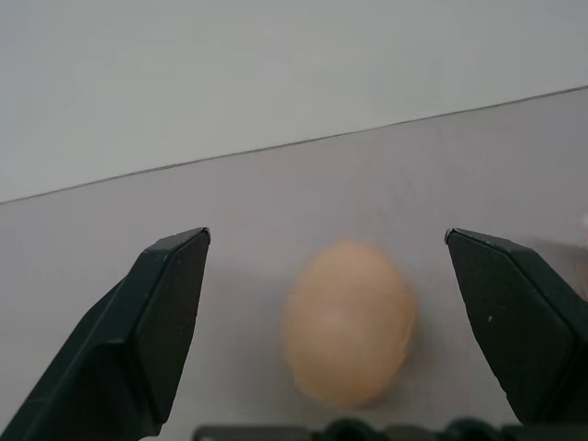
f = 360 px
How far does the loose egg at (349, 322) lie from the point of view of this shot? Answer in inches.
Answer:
approximately 3.9 inches
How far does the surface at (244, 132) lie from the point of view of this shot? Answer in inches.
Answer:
approximately 7.2 inches
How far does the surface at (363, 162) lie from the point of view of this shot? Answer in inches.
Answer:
approximately 6.7 inches
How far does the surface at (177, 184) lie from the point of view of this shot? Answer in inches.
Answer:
approximately 6.6 inches
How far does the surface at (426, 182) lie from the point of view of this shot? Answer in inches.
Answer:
approximately 6.4 inches
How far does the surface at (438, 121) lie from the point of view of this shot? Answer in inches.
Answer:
approximately 7.1 inches
